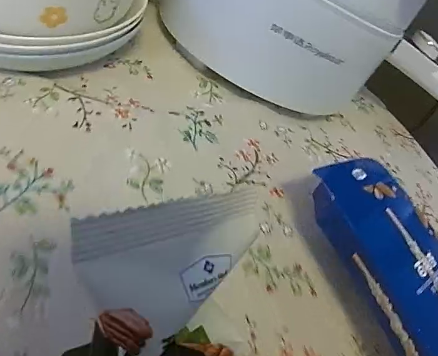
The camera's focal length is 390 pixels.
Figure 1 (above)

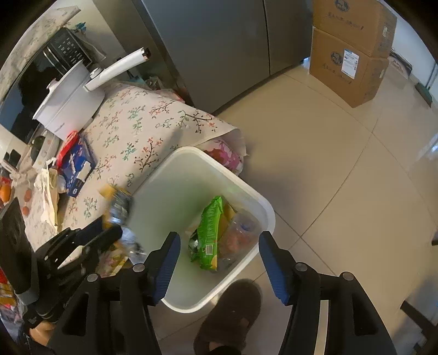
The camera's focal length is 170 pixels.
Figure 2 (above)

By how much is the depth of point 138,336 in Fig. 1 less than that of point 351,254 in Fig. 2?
299 mm
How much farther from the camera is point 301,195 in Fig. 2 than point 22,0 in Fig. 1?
290 mm
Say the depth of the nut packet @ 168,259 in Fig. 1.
approximately 91 mm
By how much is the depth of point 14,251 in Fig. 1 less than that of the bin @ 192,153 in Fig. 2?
124 mm
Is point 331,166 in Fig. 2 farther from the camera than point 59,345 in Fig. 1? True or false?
true
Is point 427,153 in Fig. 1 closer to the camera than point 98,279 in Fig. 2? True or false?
false
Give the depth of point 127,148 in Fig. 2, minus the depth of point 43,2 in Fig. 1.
64 mm
